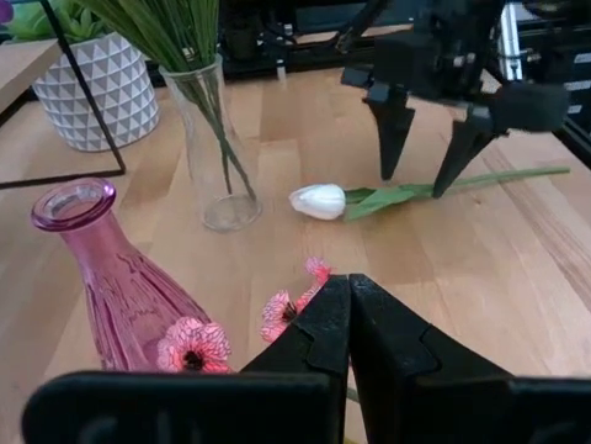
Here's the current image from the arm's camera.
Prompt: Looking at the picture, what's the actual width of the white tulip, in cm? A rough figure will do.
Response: 3 centimetres

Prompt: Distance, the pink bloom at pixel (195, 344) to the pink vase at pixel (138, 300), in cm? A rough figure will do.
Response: 5 centimetres

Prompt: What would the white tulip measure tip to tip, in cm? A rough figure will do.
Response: 5 centimetres

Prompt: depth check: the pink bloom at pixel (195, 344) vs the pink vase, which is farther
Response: the pink vase

